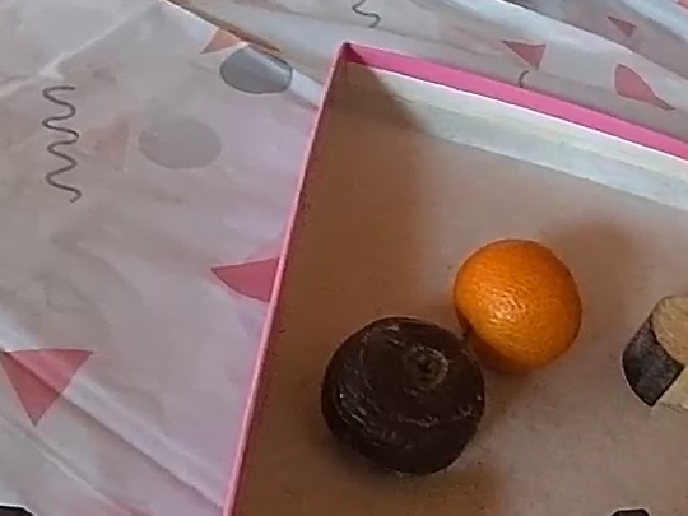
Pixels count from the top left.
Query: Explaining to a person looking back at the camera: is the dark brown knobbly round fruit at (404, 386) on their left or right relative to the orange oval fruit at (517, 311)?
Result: right
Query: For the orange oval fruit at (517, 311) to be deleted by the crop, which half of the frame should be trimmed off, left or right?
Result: right
